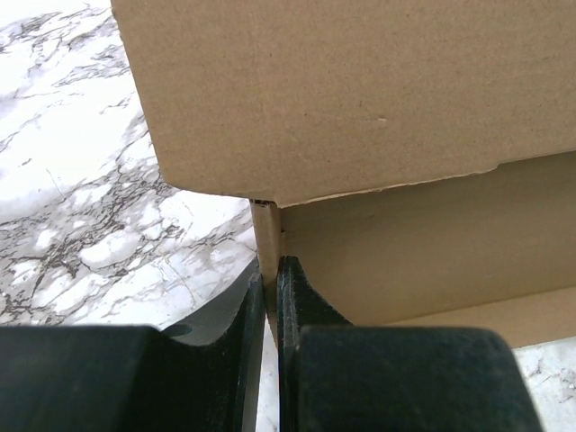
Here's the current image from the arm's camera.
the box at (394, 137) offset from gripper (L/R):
right by 4 centimetres
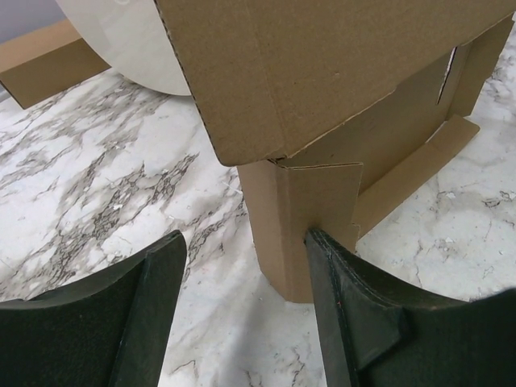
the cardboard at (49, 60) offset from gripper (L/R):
left by 26 centimetres
